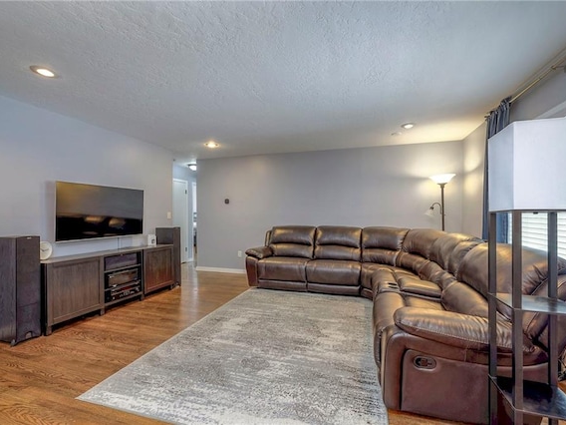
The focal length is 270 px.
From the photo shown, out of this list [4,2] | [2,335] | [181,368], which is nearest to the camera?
[4,2]

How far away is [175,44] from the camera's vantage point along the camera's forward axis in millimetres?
1881

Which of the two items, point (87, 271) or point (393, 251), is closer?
point (87, 271)

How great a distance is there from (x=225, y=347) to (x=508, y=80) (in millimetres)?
3439

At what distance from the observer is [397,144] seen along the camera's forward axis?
4.72 meters

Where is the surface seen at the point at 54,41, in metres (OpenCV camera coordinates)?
(-1.54, -1.15, 1.85)

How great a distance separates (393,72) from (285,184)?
330cm

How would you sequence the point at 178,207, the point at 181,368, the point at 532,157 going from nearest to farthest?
the point at 532,157 < the point at 181,368 < the point at 178,207

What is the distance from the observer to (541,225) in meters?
2.52

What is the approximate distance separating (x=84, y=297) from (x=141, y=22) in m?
2.92

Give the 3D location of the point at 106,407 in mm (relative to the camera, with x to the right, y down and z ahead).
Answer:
(-1098, 1209, 1707)

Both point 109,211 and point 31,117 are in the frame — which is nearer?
point 31,117

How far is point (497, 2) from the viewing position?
1494 mm

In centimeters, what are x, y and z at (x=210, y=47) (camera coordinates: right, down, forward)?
(-50, -115, 192)

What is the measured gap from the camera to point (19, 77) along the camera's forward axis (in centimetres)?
235

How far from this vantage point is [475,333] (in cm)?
147

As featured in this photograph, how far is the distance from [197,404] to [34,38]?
8.53 feet

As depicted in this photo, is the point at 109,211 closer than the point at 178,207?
Yes

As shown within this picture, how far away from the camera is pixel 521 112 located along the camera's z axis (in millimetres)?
2663

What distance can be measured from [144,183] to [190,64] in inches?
115

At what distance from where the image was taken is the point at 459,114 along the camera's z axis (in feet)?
10.6

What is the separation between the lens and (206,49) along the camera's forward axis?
6.36 ft

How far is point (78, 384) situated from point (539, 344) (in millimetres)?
2893
